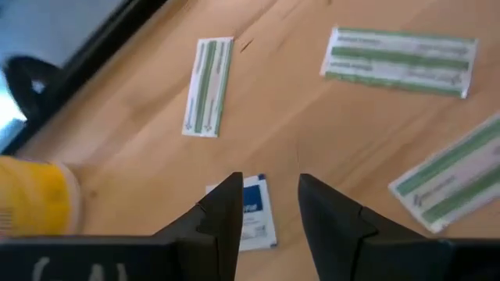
For the tool tip to get to the square white packet located at x=251, y=212, move it 1.0 centimetres left, 5.5 centimetres down and 5.8 centimetres forward.
